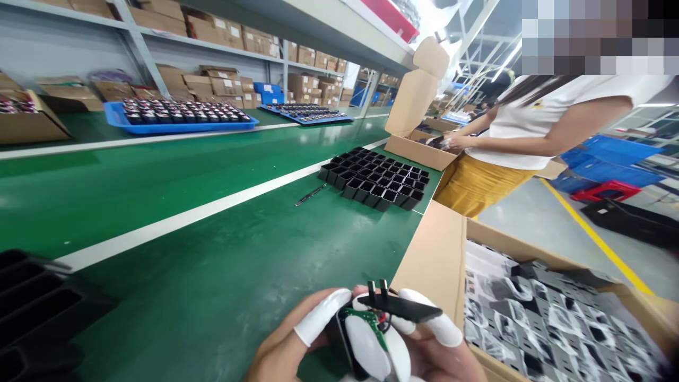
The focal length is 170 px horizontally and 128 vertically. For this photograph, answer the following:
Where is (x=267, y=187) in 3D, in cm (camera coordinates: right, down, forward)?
(-17.4, -0.8, 41.8)

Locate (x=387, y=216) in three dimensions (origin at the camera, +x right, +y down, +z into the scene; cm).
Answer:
(12.7, 9.1, 41.7)

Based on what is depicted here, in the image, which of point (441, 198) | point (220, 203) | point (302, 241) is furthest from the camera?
point (441, 198)

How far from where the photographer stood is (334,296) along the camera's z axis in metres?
0.15

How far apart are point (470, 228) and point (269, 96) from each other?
11.880 ft

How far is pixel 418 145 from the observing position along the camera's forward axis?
2.431 ft

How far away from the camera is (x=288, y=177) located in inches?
18.64

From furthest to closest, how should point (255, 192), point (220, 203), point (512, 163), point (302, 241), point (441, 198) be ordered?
point (441, 198), point (512, 163), point (255, 192), point (220, 203), point (302, 241)

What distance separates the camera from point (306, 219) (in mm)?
361

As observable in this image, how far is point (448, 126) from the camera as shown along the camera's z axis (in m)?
1.48

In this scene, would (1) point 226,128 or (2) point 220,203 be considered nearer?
(2) point 220,203

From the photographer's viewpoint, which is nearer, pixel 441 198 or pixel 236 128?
pixel 236 128

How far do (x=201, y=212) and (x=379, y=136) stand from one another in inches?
76.06

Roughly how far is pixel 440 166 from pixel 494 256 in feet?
1.57

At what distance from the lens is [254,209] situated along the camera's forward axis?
35.4cm

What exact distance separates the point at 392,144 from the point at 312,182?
1.736ft

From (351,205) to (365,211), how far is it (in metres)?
0.04

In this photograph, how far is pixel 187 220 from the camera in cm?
30.8

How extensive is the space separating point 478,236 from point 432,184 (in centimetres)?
29.1

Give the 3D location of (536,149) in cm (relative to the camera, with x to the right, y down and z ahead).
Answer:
(70.1, -18.7, 58.0)

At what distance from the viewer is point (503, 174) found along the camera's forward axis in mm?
679

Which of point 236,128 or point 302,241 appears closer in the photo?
point 302,241

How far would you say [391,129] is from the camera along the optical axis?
0.73 meters
